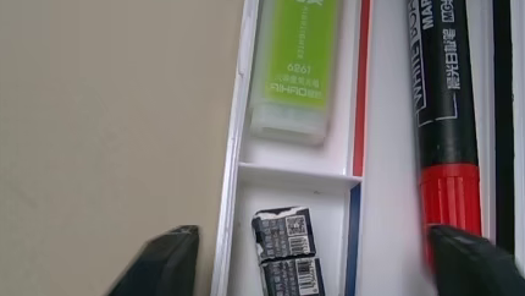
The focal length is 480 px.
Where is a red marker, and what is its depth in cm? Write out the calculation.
Location: (443, 99)
Opposite edges: (411, 80), (470, 76)
Span in the image = sqrt((470 - 411)^2 + (80 - 76)^2) = 59 px
True span ≈ 1.7 cm
Depth = focal length * true span / span in the image = 480 * 1.7 / 59 = 13.8 cm
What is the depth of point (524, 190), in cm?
14.6
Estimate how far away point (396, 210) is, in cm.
14.7
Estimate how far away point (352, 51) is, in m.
0.156
